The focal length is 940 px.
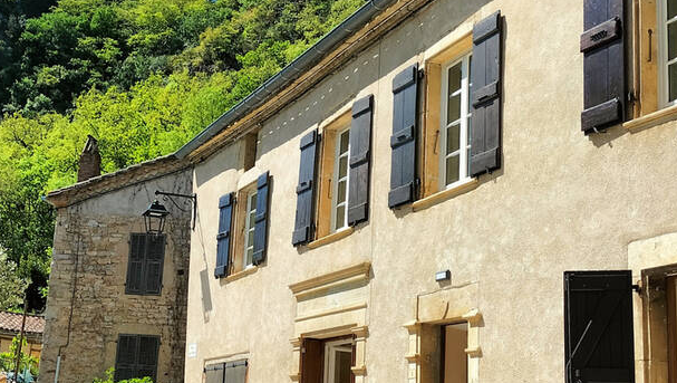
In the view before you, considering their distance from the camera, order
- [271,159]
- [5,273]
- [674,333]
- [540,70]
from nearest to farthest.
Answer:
[674,333] < [540,70] < [271,159] < [5,273]

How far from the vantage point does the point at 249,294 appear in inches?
504

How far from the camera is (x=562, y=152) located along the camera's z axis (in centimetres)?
739

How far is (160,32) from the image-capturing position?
192ft

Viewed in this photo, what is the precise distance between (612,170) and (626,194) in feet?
0.77

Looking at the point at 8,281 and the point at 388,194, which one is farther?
the point at 8,281

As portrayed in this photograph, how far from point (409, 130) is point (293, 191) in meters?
2.97

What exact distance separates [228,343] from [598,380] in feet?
25.1

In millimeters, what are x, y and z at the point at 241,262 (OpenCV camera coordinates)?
(-1410, 1035, 13602)

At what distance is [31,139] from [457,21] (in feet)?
138

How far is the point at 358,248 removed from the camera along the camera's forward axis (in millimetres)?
10221

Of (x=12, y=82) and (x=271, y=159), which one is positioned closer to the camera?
(x=271, y=159)

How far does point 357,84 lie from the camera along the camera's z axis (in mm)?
10932

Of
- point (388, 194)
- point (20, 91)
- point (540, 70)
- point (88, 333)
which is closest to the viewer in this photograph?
point (540, 70)

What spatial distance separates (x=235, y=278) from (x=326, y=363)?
106 inches

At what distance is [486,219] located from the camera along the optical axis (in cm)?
813

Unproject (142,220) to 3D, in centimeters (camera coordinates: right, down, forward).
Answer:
(-486, 71, 2299)

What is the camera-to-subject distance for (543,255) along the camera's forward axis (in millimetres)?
7399

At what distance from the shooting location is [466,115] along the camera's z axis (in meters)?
9.01

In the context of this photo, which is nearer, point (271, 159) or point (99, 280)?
point (271, 159)

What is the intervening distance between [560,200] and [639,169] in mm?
801

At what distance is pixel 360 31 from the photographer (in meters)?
10.7

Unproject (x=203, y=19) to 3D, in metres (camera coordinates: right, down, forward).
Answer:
(-8.21, -10.42, 57.05)
